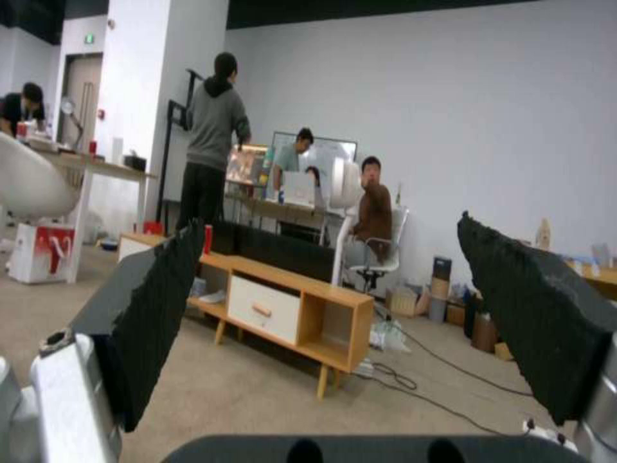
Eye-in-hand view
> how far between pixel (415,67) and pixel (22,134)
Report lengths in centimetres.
That's roughly 446.3 centimetres.
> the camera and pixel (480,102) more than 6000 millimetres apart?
No.
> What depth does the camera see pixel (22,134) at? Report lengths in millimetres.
Estimated at 2863 millimetres.
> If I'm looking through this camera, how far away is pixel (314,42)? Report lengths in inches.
Its depth is about 199.2 inches.
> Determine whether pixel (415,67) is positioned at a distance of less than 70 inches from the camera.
No.
